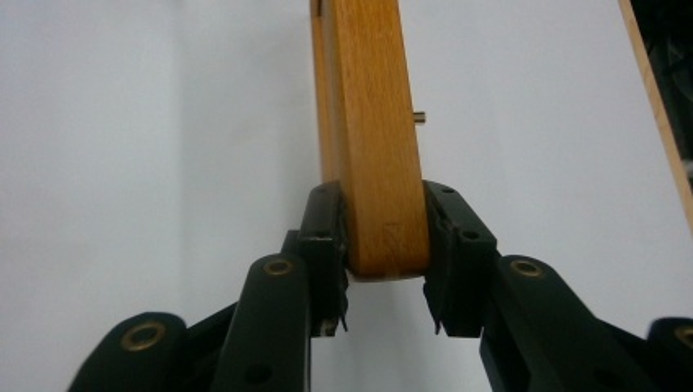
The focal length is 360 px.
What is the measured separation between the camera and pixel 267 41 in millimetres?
221

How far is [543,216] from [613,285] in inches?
3.19

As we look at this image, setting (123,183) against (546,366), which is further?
(123,183)

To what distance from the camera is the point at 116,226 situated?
17.3cm

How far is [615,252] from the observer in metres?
0.28

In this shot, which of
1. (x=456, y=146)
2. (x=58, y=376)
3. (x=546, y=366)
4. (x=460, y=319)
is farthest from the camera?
(x=456, y=146)

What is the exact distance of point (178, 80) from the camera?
7.81 inches

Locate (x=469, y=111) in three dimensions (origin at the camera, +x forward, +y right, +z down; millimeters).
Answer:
(262, 92, -62)

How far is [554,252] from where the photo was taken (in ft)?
0.85

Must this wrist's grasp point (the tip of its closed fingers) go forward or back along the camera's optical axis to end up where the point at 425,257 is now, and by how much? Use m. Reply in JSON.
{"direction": "back", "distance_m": 0.028}

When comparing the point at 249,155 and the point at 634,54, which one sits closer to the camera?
the point at 249,155

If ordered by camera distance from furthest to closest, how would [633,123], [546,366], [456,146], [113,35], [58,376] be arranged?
[633,123] → [456,146] → [113,35] → [58,376] → [546,366]

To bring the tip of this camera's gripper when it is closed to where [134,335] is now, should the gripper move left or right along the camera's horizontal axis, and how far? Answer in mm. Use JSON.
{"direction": "left", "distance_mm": 42}

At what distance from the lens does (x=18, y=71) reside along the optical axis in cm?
17.4

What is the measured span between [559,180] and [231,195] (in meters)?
0.25

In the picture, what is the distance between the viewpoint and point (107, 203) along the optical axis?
6.85 inches

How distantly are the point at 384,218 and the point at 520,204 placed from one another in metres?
0.21

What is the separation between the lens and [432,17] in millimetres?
271

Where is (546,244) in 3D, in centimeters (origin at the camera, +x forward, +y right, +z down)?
(26.0, 14.7, 3.6)

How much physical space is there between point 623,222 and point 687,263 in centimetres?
7.7

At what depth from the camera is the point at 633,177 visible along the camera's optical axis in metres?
0.31

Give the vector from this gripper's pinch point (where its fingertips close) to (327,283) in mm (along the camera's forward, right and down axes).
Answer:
(-38, -13, 12)

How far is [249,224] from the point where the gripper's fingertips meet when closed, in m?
0.10

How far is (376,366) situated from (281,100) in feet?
0.54

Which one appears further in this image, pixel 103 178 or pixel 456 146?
pixel 456 146

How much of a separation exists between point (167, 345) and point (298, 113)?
17.9 centimetres

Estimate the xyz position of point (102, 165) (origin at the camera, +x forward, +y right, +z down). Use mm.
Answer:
(177, -122, -15)
